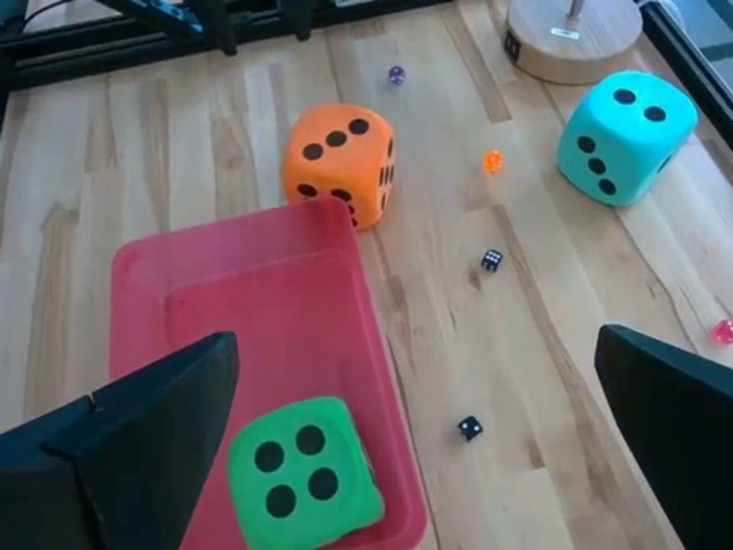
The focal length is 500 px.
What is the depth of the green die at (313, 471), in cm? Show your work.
Physical size ≈ 7.9 cm
Edge pixels: (233, 502), (364, 453)
Apparent size = √((364 - 233)² + (502 - 453)²) = 140 px
Distance = focal length × physical size / apparent size = 500 × 7.9 / 140 = 28.2 cm
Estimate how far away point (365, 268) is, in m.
0.436
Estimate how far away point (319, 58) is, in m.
0.569
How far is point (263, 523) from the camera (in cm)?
27.3
